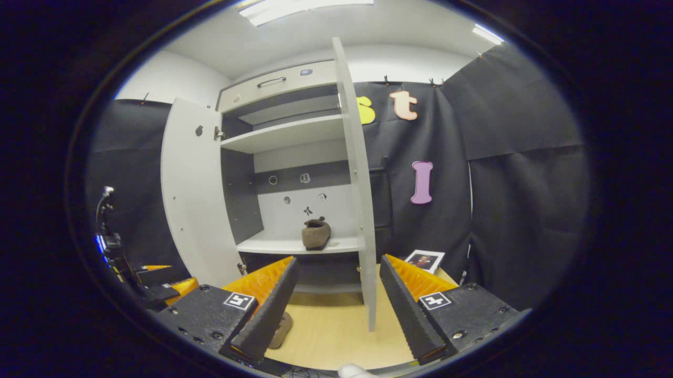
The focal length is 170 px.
Find the real distance, not the image one, between the shelf @ column 294, row 244 and pixel column 411, row 139. Measure in m. -> 0.949 m.
Does pixel column 411, row 139 sit beyond the 2 m mark from the camera? (Y/N) -> N.
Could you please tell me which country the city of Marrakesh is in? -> Morocco
What is the depth value of pixel column 403, row 112? Measure in m. -> 0.935 m.
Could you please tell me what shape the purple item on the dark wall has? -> It is shaped like a capital letter I.
closest to cam between pixel column 249, row 277 and the shelf @ column 294, row 244? -> Pixel column 249, row 277.
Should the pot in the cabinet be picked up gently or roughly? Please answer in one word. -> Gently
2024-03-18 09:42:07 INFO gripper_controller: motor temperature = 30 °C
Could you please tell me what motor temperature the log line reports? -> 30 °C
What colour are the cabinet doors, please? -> The cabinet doors are white.
